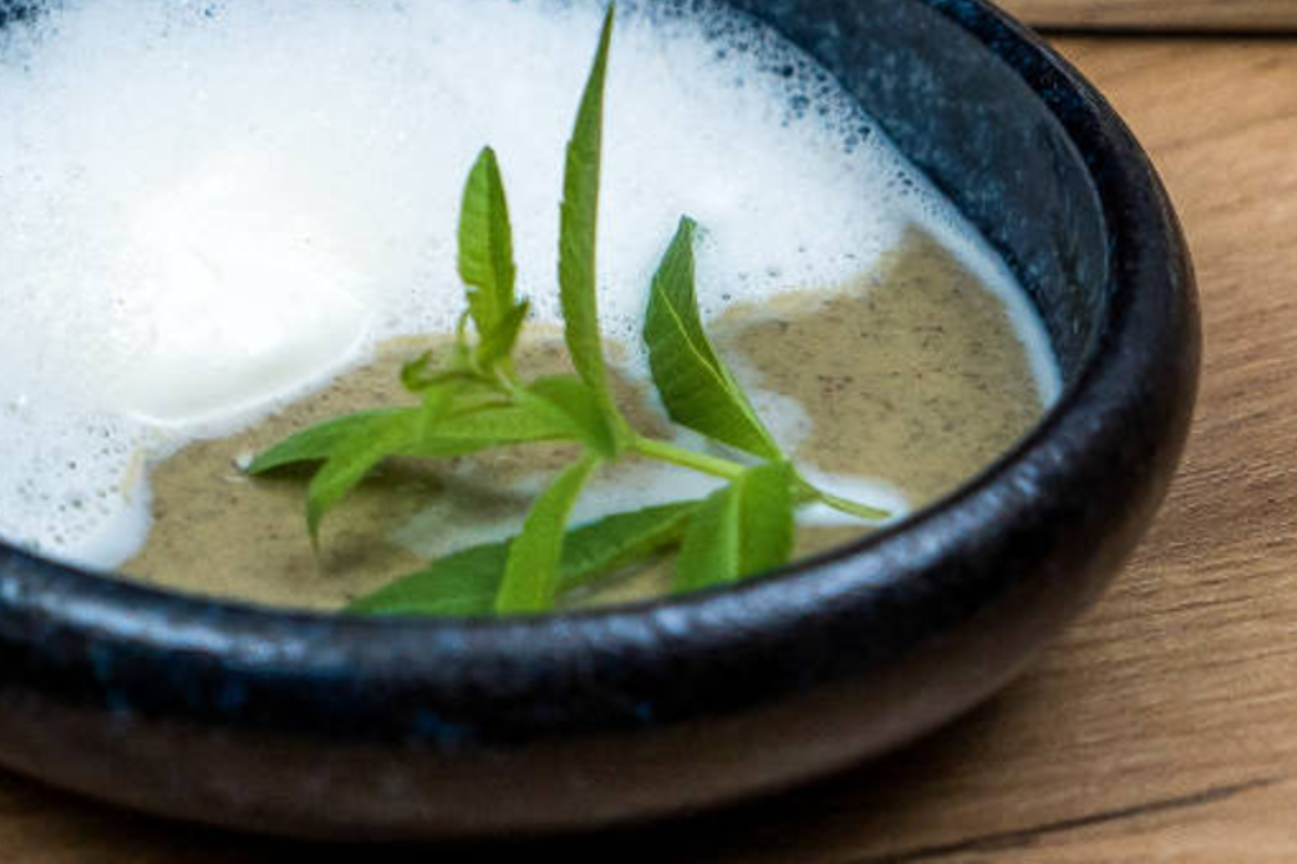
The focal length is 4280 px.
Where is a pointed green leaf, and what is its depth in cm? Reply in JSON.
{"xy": [584, 233], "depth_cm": 43.4}
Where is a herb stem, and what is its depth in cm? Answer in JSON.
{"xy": [734, 468], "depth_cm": 42.7}
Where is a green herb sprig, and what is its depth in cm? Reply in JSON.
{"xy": [565, 409], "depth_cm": 43.1}
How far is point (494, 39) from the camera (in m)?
0.514
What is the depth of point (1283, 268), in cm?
54.3
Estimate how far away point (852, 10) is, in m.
0.494
